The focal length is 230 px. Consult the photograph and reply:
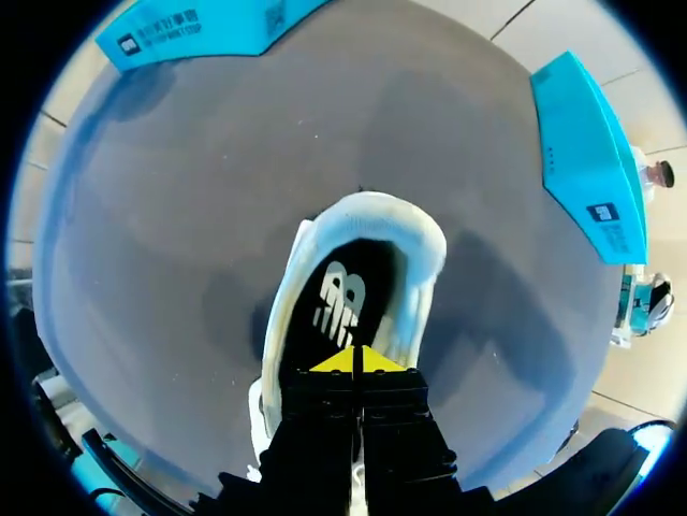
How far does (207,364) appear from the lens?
16.1 cm

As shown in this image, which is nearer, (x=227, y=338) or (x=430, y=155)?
(x=227, y=338)

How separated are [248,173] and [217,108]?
9.6cm

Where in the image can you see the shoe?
(424,246)

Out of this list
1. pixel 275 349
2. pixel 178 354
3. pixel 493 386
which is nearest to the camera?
pixel 275 349

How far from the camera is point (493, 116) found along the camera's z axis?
21.3cm

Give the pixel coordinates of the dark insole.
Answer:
(337, 301)

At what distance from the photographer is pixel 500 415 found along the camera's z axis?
0.231 meters

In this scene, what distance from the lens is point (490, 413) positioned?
22.5 cm

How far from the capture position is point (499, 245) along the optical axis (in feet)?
0.700

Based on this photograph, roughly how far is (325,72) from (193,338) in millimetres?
294

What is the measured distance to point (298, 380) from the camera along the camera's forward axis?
0.240 ft

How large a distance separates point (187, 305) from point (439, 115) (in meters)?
0.316

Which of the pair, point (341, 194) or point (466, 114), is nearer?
point (341, 194)

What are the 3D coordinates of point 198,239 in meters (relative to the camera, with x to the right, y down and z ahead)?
(-0.139, -0.022, 0.159)

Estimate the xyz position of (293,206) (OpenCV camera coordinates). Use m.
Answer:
(-0.053, -0.046, 0.174)

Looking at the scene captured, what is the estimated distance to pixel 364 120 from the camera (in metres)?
0.183

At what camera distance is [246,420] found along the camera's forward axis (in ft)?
0.552

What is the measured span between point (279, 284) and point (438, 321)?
0.147 metres
